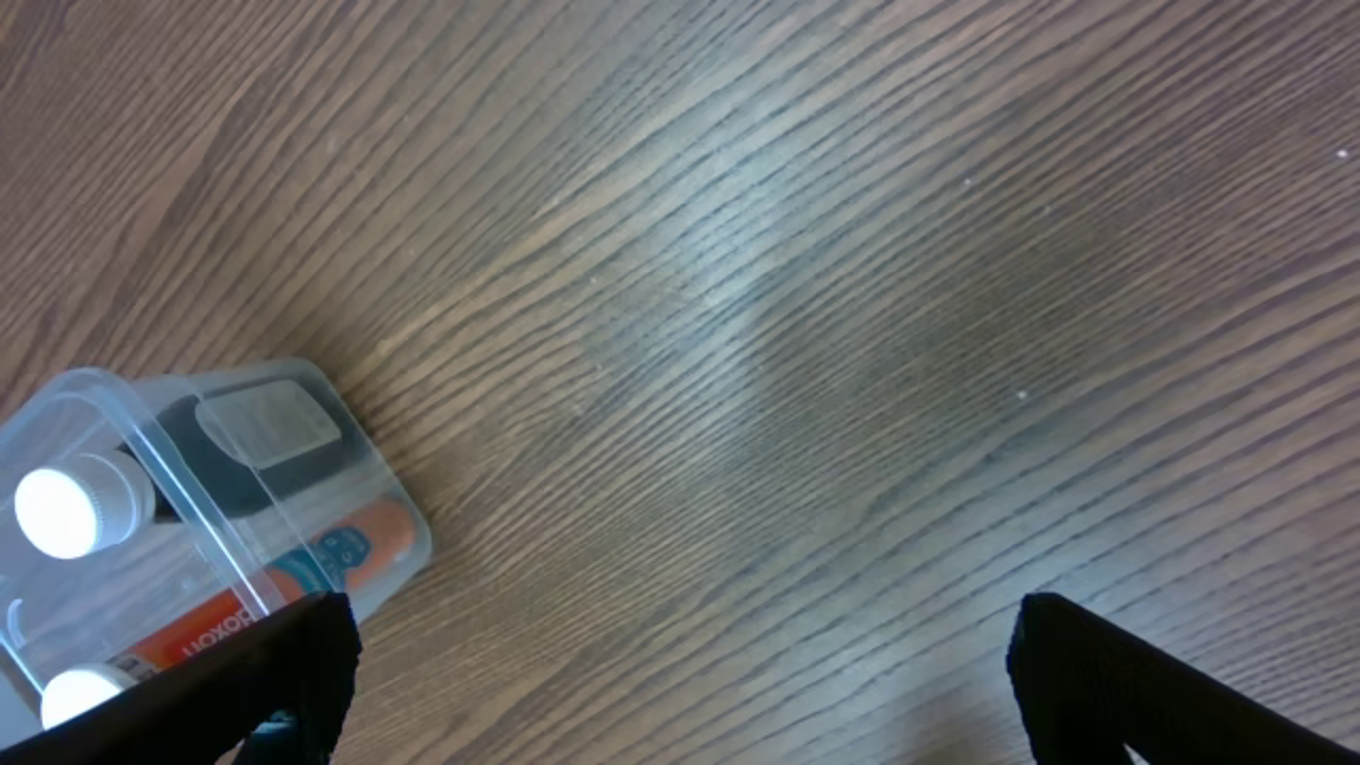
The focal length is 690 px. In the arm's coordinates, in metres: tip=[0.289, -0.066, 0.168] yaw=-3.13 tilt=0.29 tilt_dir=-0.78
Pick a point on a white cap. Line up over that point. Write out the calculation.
White cap: pixel (81, 498)
Spot straight below the gripper: (772, 371)
Error right in the picture: about -0.196 m
Error up in the picture: about -0.025 m
Picture right, in the arm's axes = (cos(yaw), sin(yaw)) = (cos(-3.13), sin(-3.13)) = (-1.000, -0.012)
Picture up, in the arm's axes = (-sin(yaw), cos(yaw)) = (0.012, -1.000)
Move = error right * picture right + error up * picture up = -0.196 * (-1.000, -0.012) + (-0.025) * (0.012, -1.000) = (0.196, 0.027) m
Target = tip + move = (0.289, -0.066) + (0.196, 0.027) = (0.485, -0.039) m
Length of the move = sqrt(0.196^2 + 0.027^2) = 0.198 m
Lined up before the move (within 0.02 m)? 0.198 >= 0.02, so no
